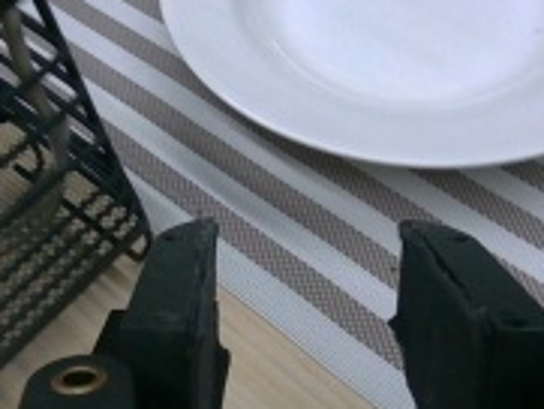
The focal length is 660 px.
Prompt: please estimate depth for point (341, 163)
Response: Estimated at 25.9 cm.

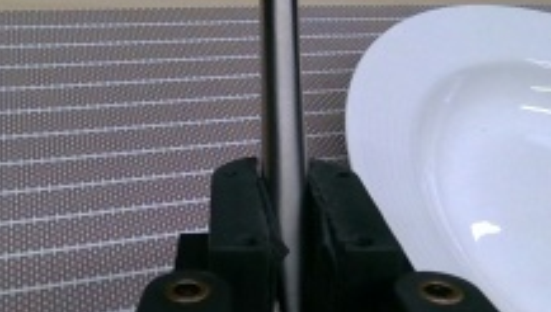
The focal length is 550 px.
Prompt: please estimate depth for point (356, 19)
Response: Estimated at 30.3 cm.

